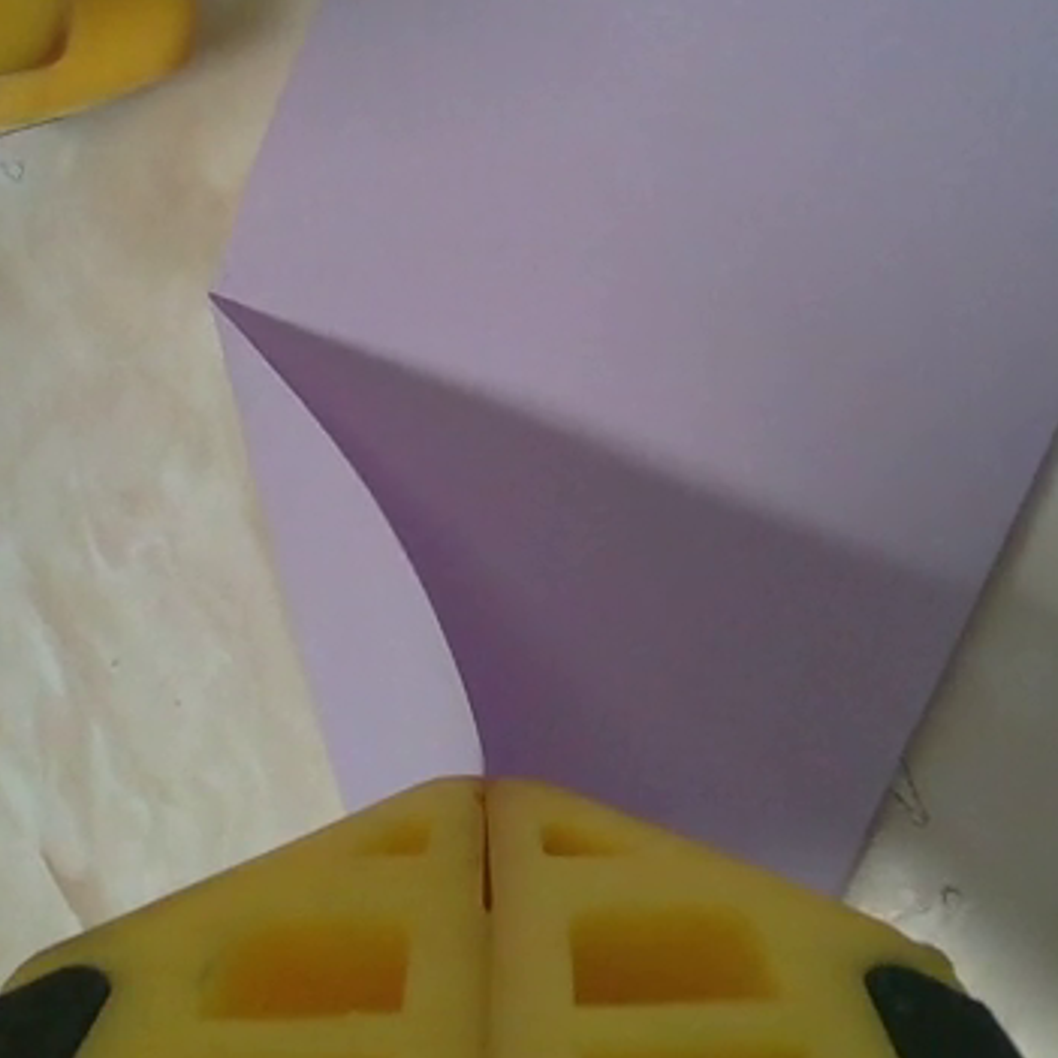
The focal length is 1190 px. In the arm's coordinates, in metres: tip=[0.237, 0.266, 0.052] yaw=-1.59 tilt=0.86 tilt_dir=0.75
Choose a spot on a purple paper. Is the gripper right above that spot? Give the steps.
Purple paper: at (779, 28)
Where the gripper would land: (719, 768)
Offset right in the image: about 0.009 m
Offset up in the image: about 0.079 m
Image right, in the arm's axes = (cos(yaw), sin(yaw)) = (cos(-1.59), sin(-1.59)) = (-0.019, -1.000)
Image up, in the arm's axes = (-sin(yaw), cos(yaw)) = (1.000, -0.019)
Move = offset right * image right + offset up * image up = 0.009 * (-0.019, -1.000) + 0.079 * (1.000, -0.019) = (0.079, -0.011) m
Target = tip + move = (0.237, 0.266) + (0.079, -0.011) = (0.316, 0.255) m
Length of the move = sqrt(0.079^2 + (-0.011)^2) = 0.080 m
Lined up (within 0.02 m)? 0.080 >= 0.02, so no
